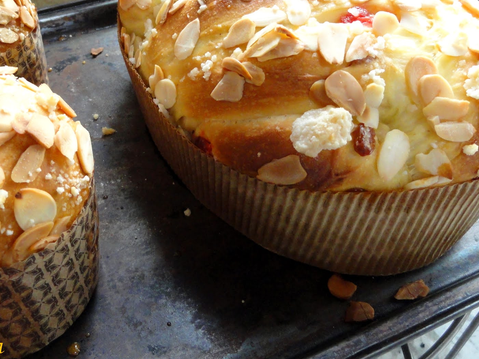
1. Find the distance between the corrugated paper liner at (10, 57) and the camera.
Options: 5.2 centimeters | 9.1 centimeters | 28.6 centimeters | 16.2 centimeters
28.6 centimeters
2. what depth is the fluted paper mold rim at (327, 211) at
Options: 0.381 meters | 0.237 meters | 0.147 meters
0.237 meters
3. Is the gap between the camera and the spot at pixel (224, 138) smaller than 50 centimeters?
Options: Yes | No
Yes
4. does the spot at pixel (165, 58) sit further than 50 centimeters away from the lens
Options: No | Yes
No
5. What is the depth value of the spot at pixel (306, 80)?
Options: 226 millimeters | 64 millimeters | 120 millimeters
226 millimeters
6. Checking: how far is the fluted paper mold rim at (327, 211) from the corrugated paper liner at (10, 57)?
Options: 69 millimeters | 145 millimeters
145 millimeters
